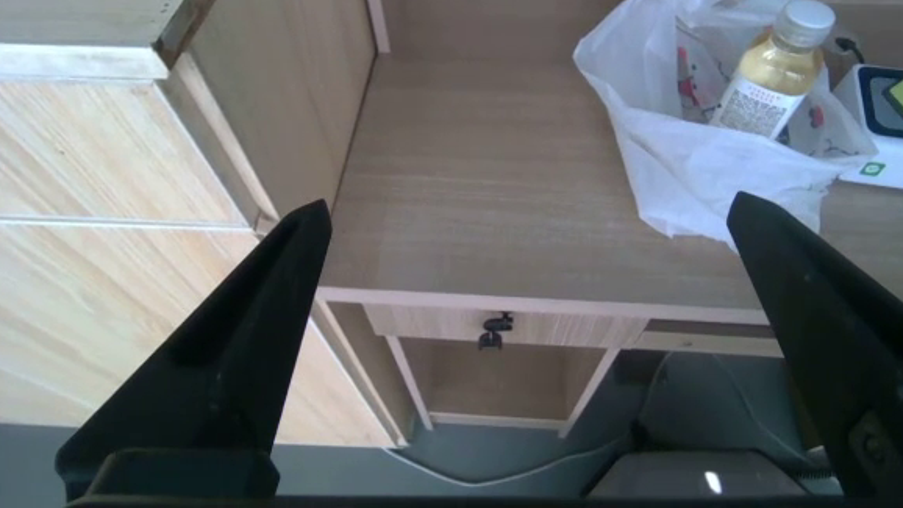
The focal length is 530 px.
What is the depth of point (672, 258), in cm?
46.8
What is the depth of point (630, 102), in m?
0.534
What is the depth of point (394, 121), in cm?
56.4
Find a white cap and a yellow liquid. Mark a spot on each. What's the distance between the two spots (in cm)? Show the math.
White cap: pixel (803, 22), depth: about 38.4 cm
Yellow liquid: pixel (780, 69), depth: about 40.9 cm
Offset across the image: about 2.7 cm
Depth offset = 40.9 - 38.4 = 2.5 cm
Straight-line distance = sqrt(offset across the image^2 + depth offset^2) = sqrt(2.7^2 + 2.5^2) = 3.7 cm
